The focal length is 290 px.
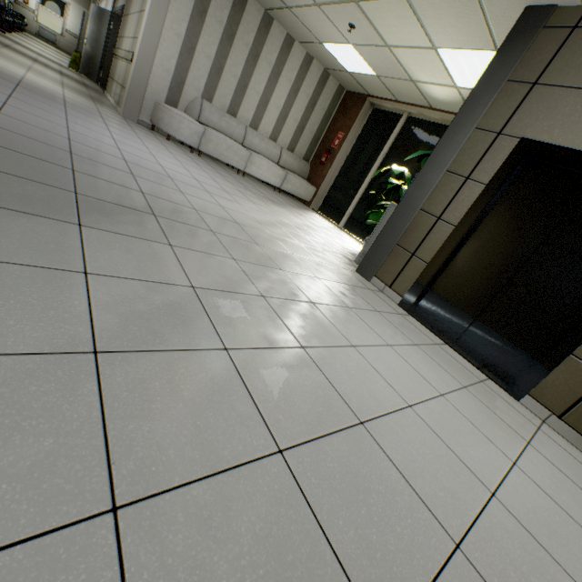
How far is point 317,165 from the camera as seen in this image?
8.88 metres

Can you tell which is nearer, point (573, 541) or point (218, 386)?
point (218, 386)

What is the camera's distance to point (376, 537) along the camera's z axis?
0.90m

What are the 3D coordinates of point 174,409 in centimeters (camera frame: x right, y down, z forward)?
(-38, 38, 94)

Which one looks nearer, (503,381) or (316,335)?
(316,335)

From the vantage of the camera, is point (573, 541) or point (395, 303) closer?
point (573, 541)

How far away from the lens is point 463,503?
47.8 inches

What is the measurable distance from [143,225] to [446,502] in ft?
7.41

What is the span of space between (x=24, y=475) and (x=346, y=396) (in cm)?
120

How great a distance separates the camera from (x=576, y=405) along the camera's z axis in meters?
2.45

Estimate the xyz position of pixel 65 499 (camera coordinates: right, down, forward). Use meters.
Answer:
(-0.49, 0.45, 0.63)

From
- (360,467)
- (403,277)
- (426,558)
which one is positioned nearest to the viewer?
(426,558)

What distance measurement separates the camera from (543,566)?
1.13 m

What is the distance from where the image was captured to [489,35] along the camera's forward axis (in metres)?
3.65

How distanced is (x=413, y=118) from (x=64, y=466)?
8.49m

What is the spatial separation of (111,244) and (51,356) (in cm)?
89

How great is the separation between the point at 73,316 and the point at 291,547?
1028 millimetres

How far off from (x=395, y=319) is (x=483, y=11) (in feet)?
12.3

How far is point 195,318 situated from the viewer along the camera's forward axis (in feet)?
4.59

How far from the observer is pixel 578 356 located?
8.12 feet

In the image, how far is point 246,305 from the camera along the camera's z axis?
1.76 meters

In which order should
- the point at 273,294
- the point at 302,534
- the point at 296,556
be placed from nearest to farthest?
the point at 296,556 → the point at 302,534 → the point at 273,294

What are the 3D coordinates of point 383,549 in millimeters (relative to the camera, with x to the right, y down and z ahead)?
(278, 780, 877)
